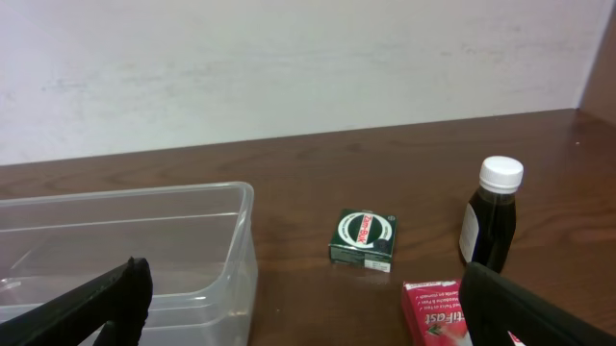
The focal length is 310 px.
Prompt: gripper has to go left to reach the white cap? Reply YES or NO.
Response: NO

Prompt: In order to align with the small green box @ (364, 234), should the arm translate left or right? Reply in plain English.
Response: For the small green box, it's right.

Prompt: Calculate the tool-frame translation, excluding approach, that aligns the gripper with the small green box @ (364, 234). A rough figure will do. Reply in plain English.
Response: Move 6 centimetres to the right and 12 centimetres down.

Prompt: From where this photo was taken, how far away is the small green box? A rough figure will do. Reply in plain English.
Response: I'd say 32 centimetres.

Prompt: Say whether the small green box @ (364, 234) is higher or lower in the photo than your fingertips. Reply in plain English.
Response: In the photo, the small green box @ (364, 234) appears higher than the fingertips.

